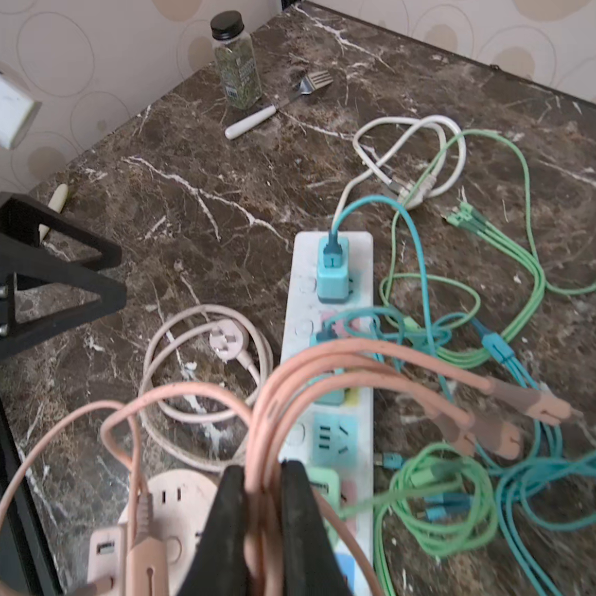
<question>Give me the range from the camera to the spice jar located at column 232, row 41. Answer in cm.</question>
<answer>45.1 cm.</answer>
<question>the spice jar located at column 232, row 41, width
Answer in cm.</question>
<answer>5.3 cm.</answer>
